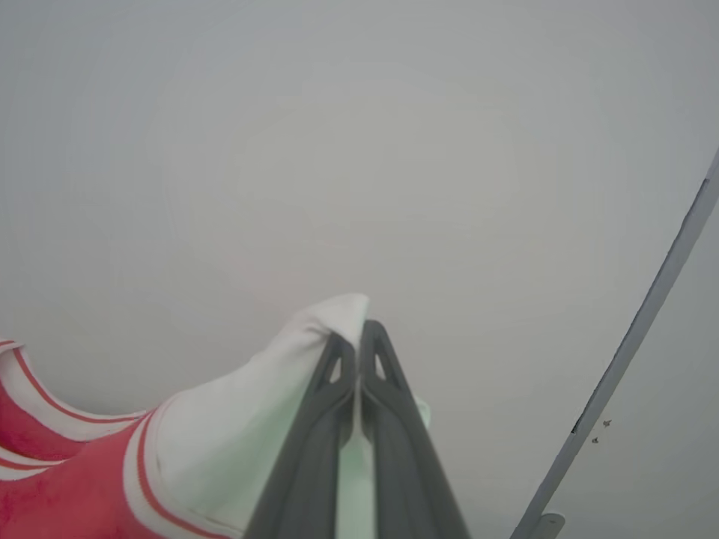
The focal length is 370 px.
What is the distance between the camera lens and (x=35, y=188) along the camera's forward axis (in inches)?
17.68

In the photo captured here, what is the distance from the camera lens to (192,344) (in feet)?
1.703

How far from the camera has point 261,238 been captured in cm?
44.4

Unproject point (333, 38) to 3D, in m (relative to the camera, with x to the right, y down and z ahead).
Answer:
(-0.025, -0.226, 0.357)

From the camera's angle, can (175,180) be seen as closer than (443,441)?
Yes

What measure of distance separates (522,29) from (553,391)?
42.2 centimetres

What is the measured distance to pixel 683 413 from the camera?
51.0 centimetres

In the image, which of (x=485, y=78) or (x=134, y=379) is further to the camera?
(x=134, y=379)

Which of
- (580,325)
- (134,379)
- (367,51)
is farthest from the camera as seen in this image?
(134,379)

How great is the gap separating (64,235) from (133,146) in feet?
0.560

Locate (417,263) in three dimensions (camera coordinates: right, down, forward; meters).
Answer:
(0.067, -0.007, 0.436)

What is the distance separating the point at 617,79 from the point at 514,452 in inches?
18.89

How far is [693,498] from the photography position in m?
0.561

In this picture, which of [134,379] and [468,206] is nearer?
[468,206]

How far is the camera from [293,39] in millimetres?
359

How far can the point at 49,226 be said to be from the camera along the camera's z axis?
468 mm

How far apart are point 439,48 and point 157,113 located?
1.008 ft

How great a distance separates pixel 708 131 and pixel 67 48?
0.673 m

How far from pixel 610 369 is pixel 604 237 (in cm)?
18.5

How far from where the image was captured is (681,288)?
1.440ft

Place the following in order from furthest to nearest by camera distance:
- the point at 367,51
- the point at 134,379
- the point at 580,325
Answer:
the point at 134,379
the point at 580,325
the point at 367,51

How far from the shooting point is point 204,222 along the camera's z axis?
0.443 metres

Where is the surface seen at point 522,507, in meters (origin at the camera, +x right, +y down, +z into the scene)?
(0.252, 0.369, 0.574)
